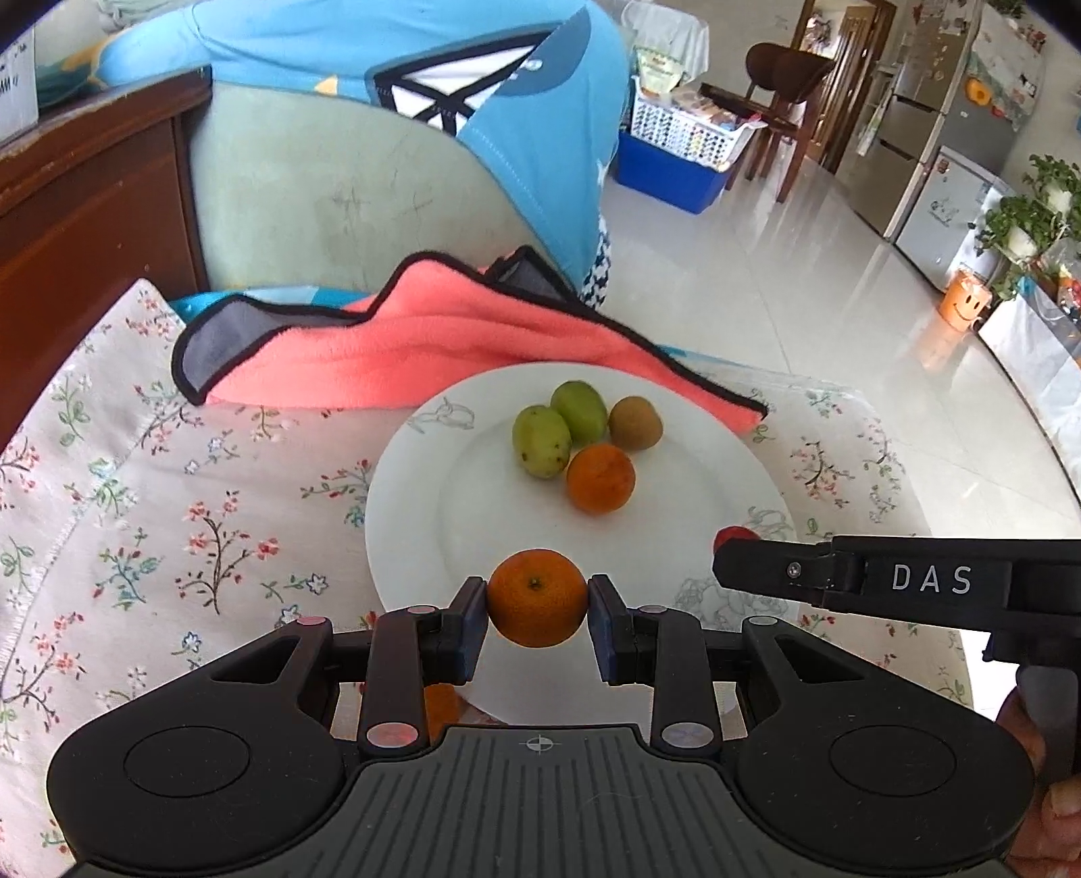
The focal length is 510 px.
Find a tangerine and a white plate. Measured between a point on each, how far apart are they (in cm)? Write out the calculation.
Tangerine: pixel (538, 598), depth ≈ 13.8 cm
White plate: pixel (406, 534), depth ≈ 20.4 cm
Offset across the image ≈ 5.6 cm
Depth offset = 20.4 - 13.8 = 6.6 cm
Straight-line distance = sqrt(offset across the image^2 + depth offset^2) = sqrt(5.6^2 + 6.6^2) = 8.7 cm
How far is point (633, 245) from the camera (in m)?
1.240
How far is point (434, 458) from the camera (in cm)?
23.3
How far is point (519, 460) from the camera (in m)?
0.236
